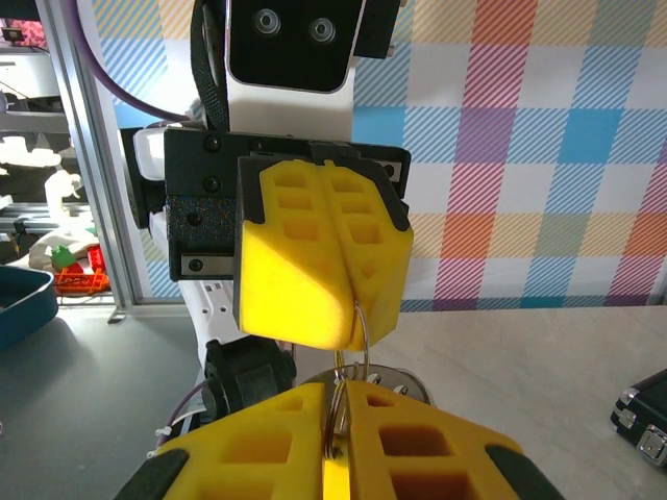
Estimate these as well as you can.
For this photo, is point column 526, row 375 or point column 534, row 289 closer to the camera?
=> point column 526, row 375
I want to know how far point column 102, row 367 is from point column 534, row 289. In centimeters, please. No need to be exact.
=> 75 centimeters
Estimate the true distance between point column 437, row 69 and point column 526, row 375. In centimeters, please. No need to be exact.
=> 46 centimeters
